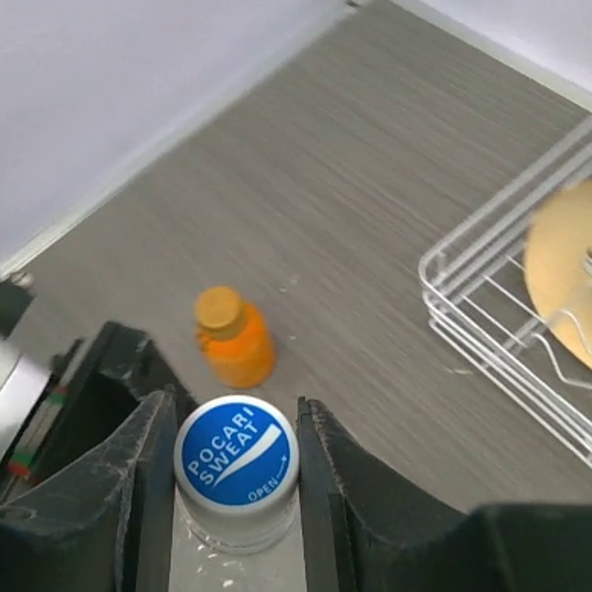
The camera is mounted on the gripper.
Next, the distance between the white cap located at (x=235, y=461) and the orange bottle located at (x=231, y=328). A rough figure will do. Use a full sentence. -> The estimated distance from the orange bottle located at (x=231, y=328) to the white cap located at (x=235, y=461) is 14 inches.
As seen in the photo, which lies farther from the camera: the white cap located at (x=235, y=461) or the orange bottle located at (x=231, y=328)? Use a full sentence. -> Seen from the camera, of the white cap located at (x=235, y=461) and the orange bottle located at (x=231, y=328) the further one is the orange bottle.
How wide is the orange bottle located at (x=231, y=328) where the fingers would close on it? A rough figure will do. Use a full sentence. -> Side to side, the width of the orange bottle located at (x=231, y=328) is about 2 inches.
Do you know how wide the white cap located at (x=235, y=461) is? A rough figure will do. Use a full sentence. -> The true width of the white cap located at (x=235, y=461) is 1 inch.
